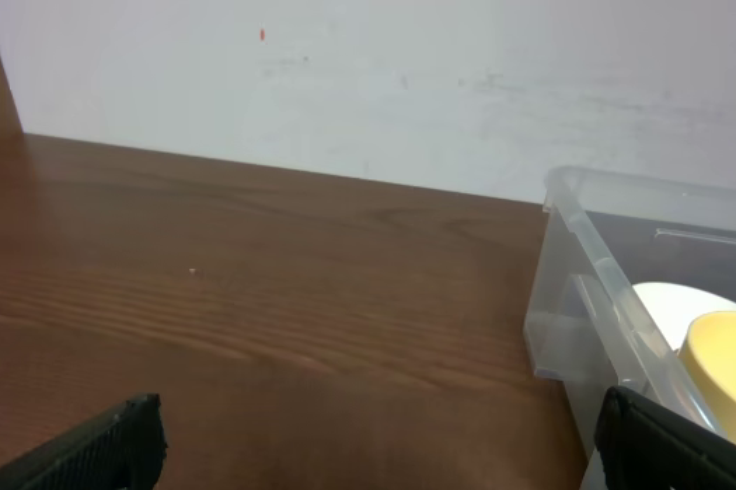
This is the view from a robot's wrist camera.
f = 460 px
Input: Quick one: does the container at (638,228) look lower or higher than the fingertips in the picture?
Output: Higher.
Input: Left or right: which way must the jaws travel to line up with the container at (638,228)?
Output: Right.
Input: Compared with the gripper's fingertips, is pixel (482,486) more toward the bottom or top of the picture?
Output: Bottom.
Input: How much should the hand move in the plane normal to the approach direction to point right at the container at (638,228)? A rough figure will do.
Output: 21 centimeters right and 7 centimeters down.
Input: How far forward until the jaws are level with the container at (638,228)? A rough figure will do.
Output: Approximately 26 centimeters.
